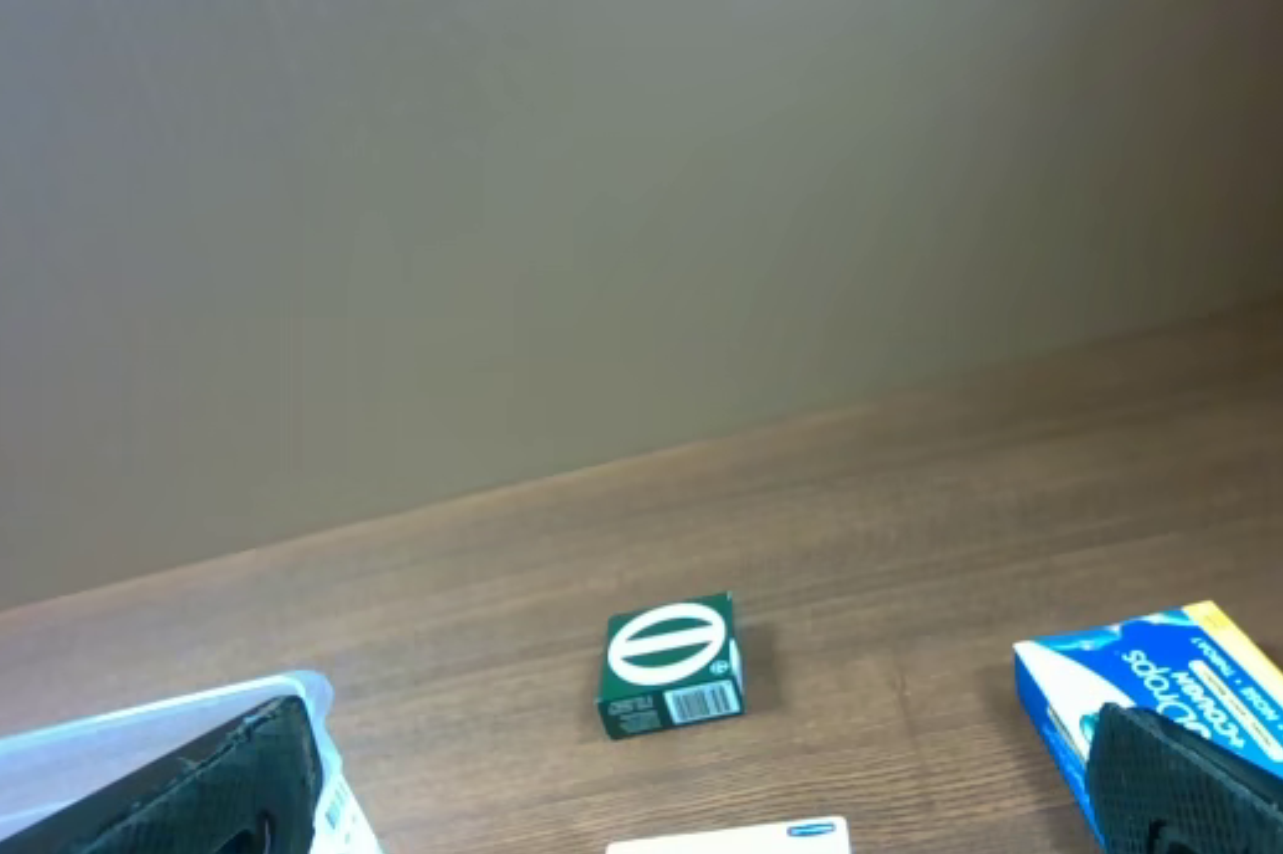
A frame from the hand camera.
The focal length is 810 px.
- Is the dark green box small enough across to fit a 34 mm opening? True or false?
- false
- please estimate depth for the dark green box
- 373 mm
